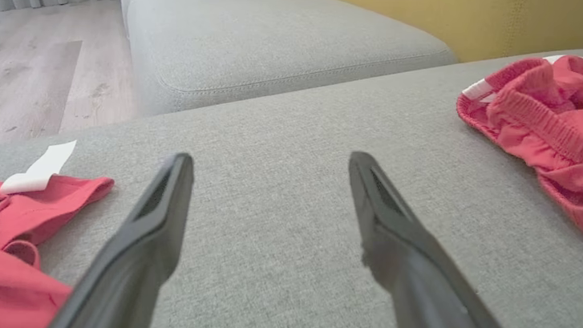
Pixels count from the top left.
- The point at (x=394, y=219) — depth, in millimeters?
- About 86 millimeters from the camera.
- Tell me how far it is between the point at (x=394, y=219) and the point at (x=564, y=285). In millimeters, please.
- About 176 millimeters apart.
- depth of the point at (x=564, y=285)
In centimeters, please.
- About 20.7 centimeters from the camera.
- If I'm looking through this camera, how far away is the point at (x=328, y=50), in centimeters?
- It's roughly 64.3 centimeters from the lens.
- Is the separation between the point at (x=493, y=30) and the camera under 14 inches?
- Nope
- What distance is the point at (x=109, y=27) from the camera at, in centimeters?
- Approximately 223.4 centimeters.
